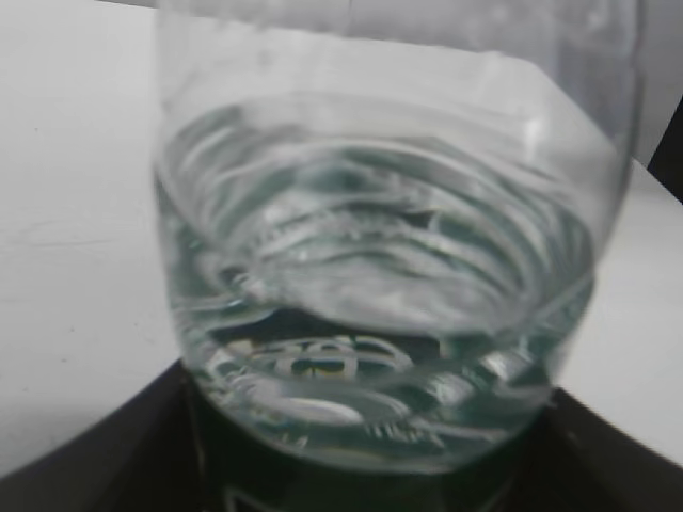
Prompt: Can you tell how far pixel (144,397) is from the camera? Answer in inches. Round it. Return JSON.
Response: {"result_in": 4}

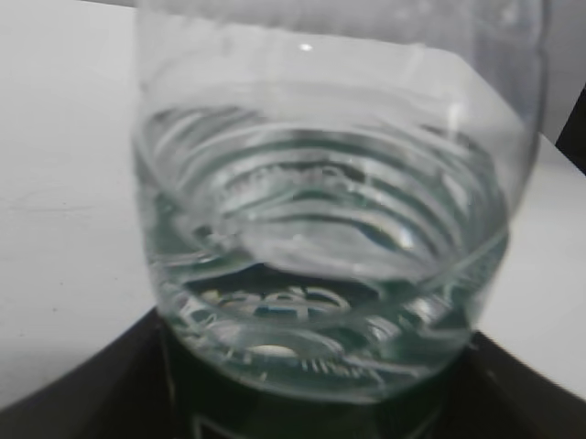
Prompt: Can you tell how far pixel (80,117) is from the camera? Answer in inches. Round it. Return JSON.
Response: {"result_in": 10}

